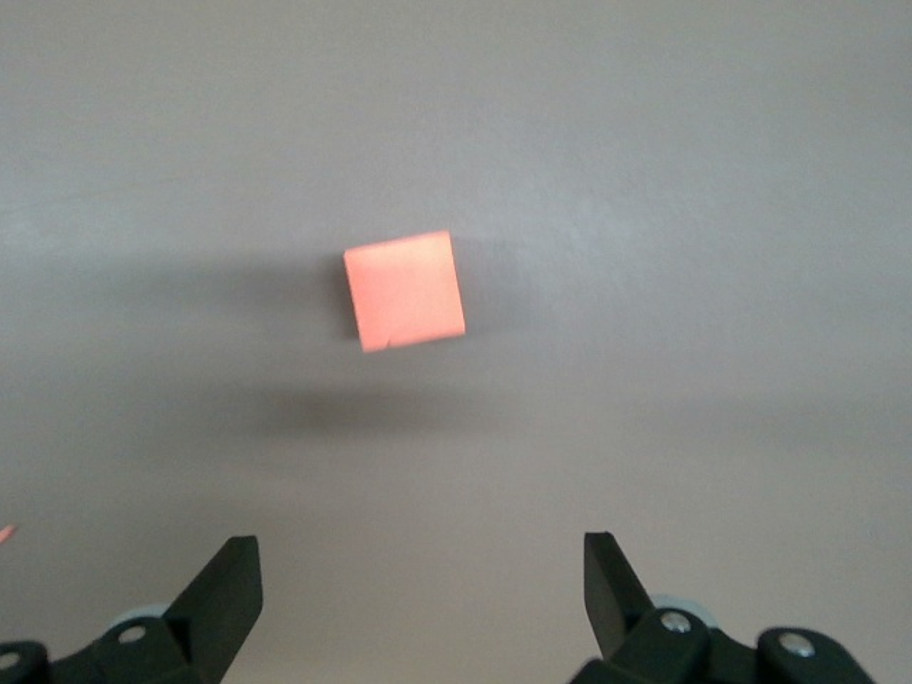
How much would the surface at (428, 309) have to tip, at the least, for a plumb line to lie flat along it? About 89 deg
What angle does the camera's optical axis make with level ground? About 82 deg
